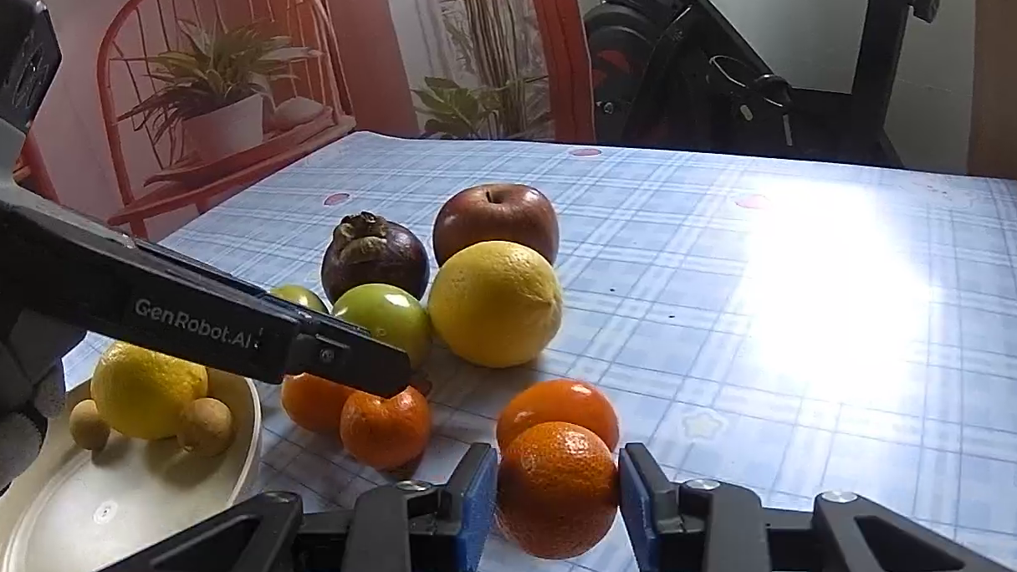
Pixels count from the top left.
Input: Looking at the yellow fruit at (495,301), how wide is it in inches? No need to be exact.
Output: Close to 2 inches.
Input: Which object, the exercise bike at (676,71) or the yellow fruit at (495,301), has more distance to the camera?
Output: The exercise bike, I'd say.
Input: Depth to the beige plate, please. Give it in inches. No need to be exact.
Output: Maybe 9 inches.
